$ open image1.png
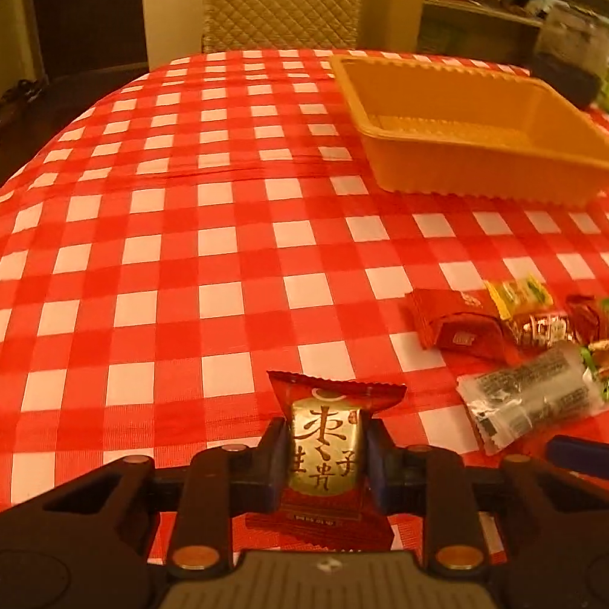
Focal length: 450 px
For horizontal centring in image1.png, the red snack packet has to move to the left.
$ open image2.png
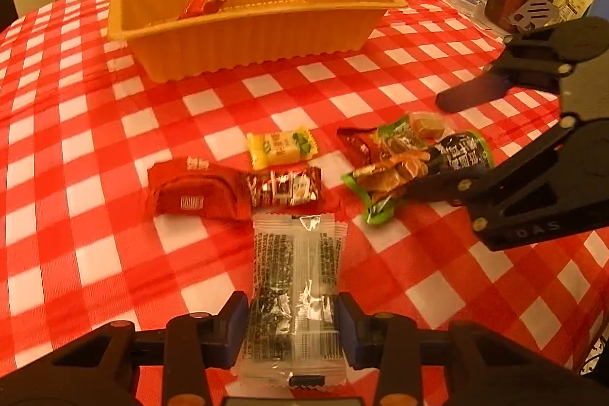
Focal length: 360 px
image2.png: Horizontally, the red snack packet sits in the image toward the left.
